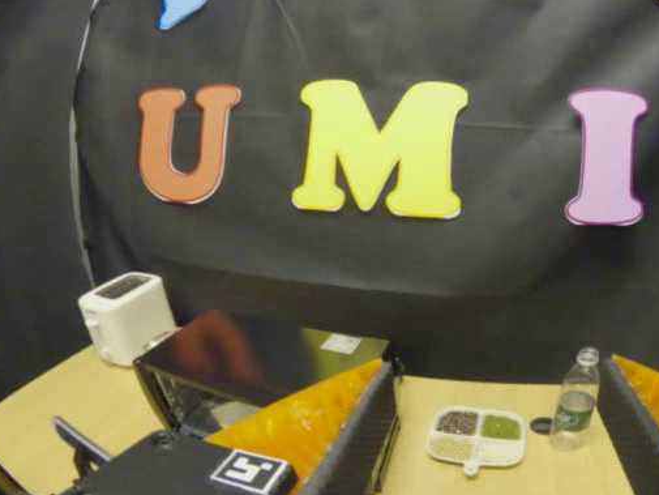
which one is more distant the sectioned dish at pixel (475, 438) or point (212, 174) point (212, 174)
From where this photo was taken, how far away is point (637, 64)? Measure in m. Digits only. 0.541
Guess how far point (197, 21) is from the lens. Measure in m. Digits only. 0.847
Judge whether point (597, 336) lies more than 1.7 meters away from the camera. No
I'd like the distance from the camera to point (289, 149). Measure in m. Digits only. 0.836
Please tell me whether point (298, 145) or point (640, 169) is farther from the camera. point (298, 145)
